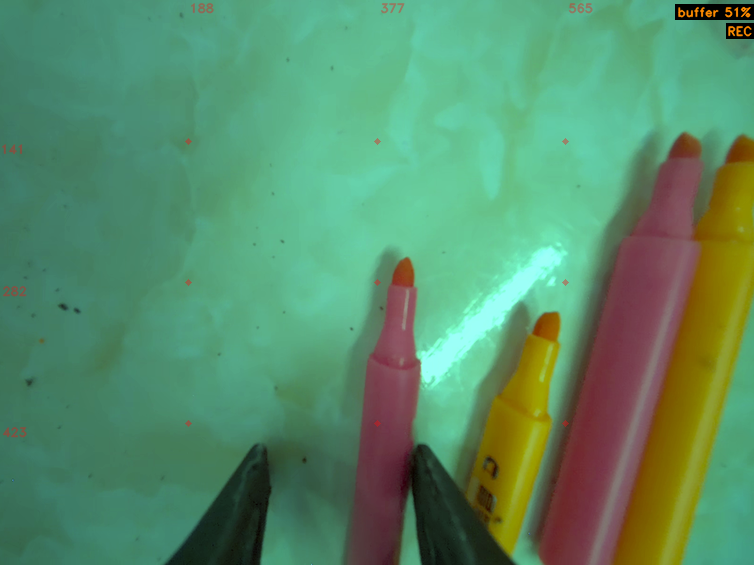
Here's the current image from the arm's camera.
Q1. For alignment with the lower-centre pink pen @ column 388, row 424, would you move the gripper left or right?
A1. Right

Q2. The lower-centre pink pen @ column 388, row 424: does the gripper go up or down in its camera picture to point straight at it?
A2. Up

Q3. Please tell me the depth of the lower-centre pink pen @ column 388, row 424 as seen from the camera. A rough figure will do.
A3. Roughly 85 mm

